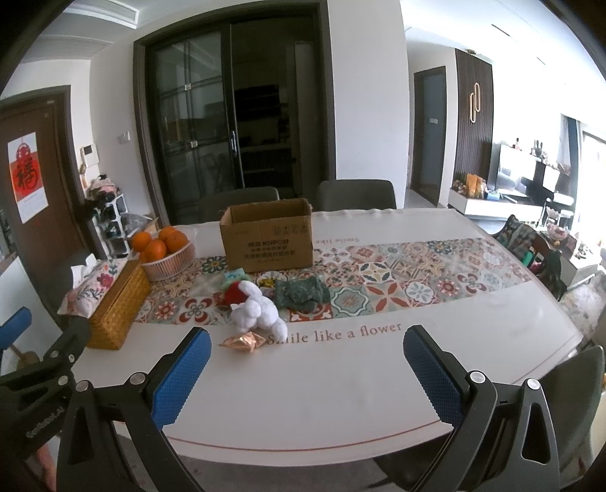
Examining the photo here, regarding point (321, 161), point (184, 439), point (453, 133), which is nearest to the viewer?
point (184, 439)

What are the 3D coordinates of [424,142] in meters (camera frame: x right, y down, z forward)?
(1.926, -1.927, 3.116)

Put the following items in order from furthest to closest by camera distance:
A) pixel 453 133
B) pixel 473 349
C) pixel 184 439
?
pixel 453 133, pixel 473 349, pixel 184 439

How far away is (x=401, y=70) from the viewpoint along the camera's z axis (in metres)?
1.21

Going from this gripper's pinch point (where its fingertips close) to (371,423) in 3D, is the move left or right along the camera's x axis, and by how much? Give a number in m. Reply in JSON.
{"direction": "right", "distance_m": 0.099}

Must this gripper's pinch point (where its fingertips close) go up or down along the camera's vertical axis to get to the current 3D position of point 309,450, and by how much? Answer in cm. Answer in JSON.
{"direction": "down", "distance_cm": 24.1}

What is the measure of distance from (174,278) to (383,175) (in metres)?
1.65

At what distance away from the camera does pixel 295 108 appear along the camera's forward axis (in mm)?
1582

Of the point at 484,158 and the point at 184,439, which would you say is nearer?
the point at 184,439

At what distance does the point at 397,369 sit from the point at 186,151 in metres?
2.00

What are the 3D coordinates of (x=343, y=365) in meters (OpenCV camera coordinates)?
(0.067, 0.188, 0.386)

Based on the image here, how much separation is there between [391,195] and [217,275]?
2.717ft

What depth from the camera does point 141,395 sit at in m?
0.06

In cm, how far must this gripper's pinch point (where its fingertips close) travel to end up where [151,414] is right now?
9.5

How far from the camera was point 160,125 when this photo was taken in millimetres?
1413

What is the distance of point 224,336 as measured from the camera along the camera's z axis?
452 mm

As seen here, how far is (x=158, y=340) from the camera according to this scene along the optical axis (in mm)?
433

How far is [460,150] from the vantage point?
2224 millimetres

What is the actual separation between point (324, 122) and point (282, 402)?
1.80 m

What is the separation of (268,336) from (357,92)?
168.3 cm

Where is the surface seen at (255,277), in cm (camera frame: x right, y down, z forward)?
(-13.8, 4.4, 61.8)

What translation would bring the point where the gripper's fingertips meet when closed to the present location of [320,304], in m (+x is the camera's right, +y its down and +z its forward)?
(0.030, 0.062, 0.393)

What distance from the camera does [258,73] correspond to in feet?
4.52

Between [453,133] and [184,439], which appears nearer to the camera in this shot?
[184,439]

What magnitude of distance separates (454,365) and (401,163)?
6.254 feet

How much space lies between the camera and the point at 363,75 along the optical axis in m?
1.25
